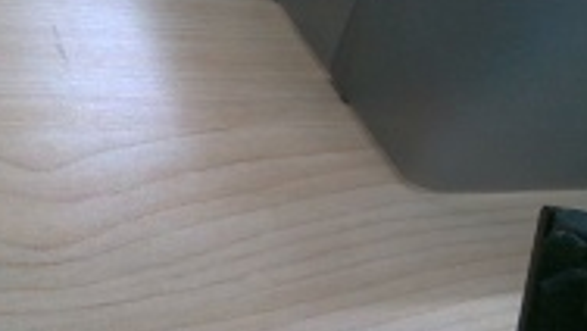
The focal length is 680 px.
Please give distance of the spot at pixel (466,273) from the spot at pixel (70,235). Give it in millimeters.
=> approx 102 mm
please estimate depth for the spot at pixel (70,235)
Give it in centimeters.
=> The depth is 14.6 cm.
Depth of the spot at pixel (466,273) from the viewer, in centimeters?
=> It's 18.4 cm away.
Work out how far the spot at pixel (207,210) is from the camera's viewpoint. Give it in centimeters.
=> About 16.8 cm.
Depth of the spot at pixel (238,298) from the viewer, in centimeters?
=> Approximately 15.1 cm.
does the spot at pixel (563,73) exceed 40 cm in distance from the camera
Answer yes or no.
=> no
